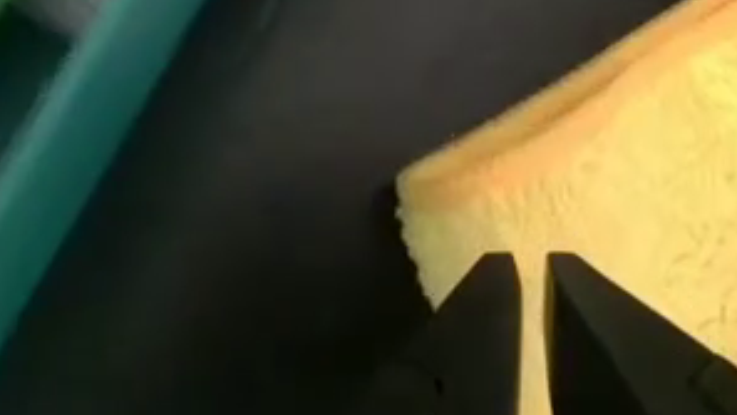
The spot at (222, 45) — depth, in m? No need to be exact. ~0.15 metres
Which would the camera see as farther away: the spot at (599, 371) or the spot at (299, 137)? The spot at (299, 137)
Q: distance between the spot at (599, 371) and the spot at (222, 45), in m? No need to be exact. ~0.10 metres
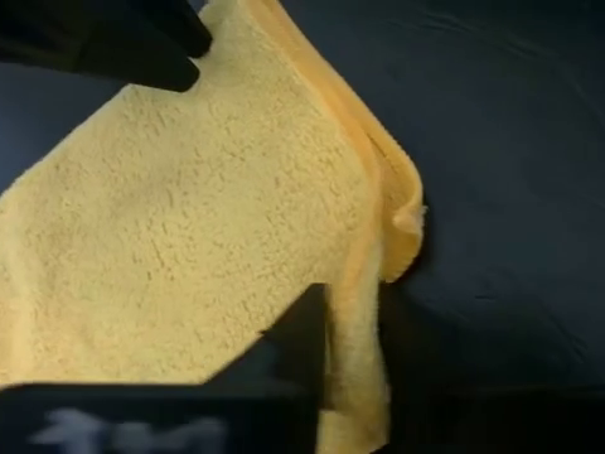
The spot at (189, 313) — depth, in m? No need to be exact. ~0.12 metres
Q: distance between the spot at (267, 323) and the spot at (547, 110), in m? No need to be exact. ~0.09 metres
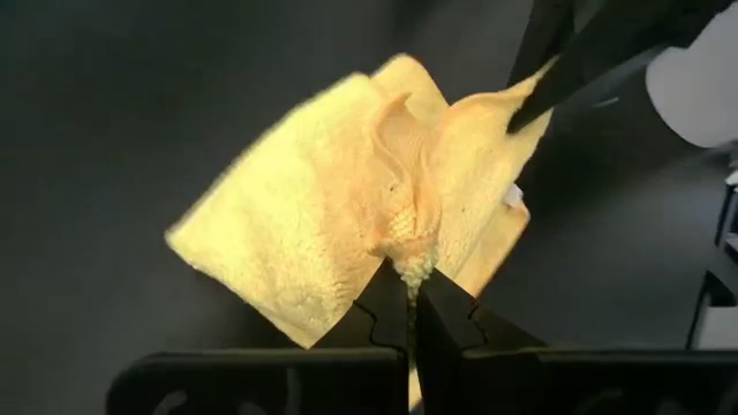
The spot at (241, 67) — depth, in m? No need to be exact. ~0.22 metres
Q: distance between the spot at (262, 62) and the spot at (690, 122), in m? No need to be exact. ~0.33 metres
